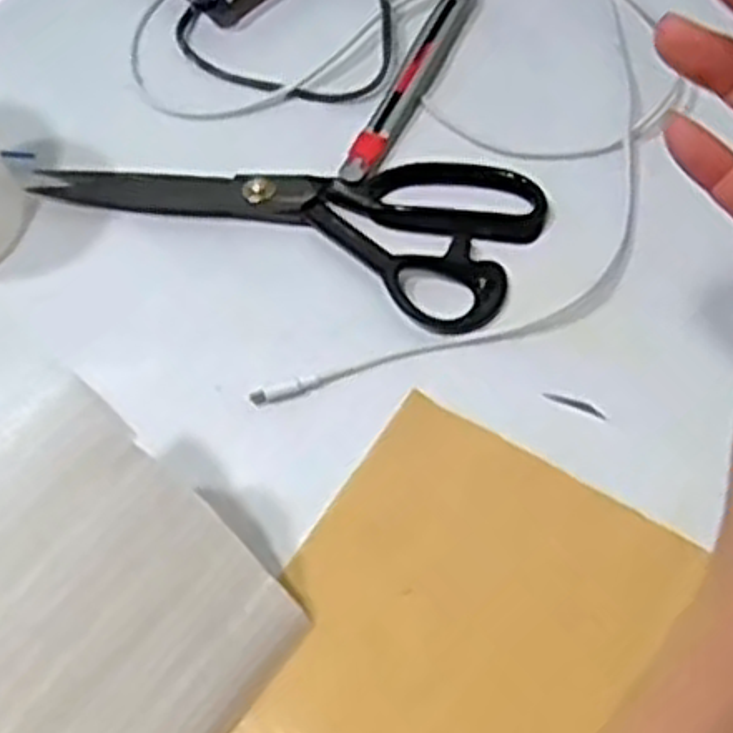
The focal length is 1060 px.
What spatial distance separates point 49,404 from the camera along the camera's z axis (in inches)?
13.81

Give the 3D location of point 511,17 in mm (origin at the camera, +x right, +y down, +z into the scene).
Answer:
(76, -183, 565)

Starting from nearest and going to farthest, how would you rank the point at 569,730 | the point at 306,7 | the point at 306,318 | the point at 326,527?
the point at 569,730
the point at 326,527
the point at 306,318
the point at 306,7

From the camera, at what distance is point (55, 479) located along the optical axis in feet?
1.165

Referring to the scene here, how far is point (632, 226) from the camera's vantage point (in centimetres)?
48.8

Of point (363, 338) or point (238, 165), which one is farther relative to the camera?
point (238, 165)

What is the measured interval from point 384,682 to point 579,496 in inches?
4.40

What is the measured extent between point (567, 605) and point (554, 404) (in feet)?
0.298

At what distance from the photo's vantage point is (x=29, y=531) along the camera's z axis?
35.2cm

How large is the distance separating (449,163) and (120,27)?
203mm

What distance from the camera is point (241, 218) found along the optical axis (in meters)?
0.512

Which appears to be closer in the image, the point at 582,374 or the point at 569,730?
the point at 569,730

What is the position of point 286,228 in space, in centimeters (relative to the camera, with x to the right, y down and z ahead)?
(-3.8, -6.6, 50.9)

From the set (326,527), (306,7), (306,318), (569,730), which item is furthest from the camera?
(306,7)

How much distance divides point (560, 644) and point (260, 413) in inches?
6.37

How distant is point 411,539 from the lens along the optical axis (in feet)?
1.431

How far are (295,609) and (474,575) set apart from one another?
7.4 centimetres

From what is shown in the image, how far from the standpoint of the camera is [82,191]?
531mm

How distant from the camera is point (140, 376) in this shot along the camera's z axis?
0.485m

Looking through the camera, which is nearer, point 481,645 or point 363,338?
point 481,645

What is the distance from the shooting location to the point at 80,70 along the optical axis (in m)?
0.568

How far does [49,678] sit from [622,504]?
234mm

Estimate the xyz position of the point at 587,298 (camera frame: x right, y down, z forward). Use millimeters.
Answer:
(100, -31, 480)
